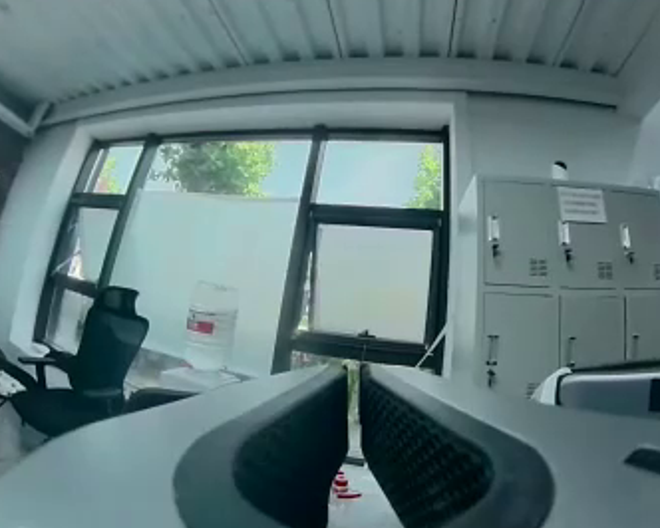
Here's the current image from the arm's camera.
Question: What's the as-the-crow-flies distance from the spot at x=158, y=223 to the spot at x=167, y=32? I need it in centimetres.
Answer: The distance is about 159.6 centimetres.

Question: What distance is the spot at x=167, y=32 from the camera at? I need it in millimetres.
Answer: Looks like 1737 millimetres.

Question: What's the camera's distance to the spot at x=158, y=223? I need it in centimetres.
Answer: I'd say 251.2 centimetres.

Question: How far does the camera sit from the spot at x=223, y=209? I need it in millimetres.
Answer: The spot at x=223, y=209 sits about 2383 millimetres away.

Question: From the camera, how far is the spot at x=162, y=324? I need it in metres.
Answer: Maybe 2.347 metres.

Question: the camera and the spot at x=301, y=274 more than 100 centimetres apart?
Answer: Yep

